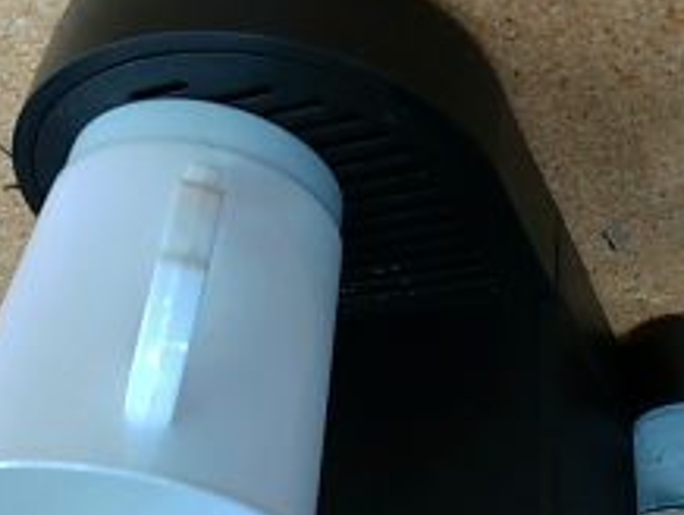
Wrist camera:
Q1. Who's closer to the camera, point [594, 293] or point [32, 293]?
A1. Point [32, 293] is closer.

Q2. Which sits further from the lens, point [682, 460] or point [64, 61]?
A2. Point [682, 460], by depth.

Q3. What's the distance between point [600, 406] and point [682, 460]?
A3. Approximately 4.1 cm.

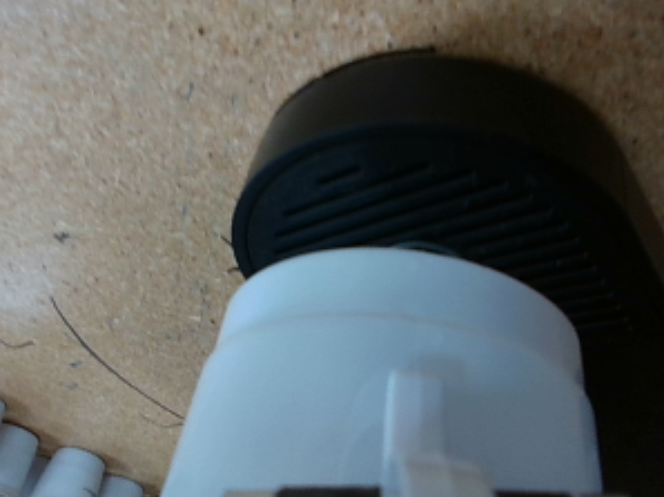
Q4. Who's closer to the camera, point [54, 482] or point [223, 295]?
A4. Point [223, 295] is closer.

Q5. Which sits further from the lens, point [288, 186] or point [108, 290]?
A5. Point [108, 290], by depth.

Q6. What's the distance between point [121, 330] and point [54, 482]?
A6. Approximately 18.8 cm.

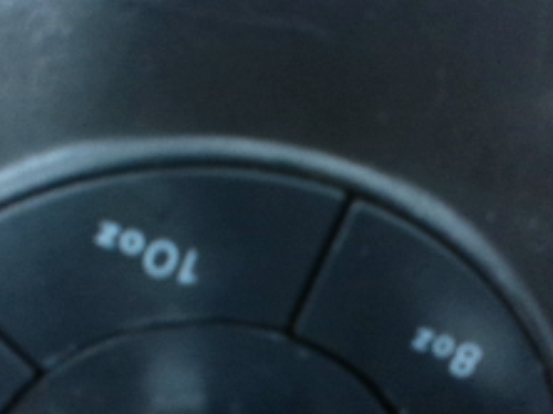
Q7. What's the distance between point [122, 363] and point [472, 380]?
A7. Approximately 3.0 cm.

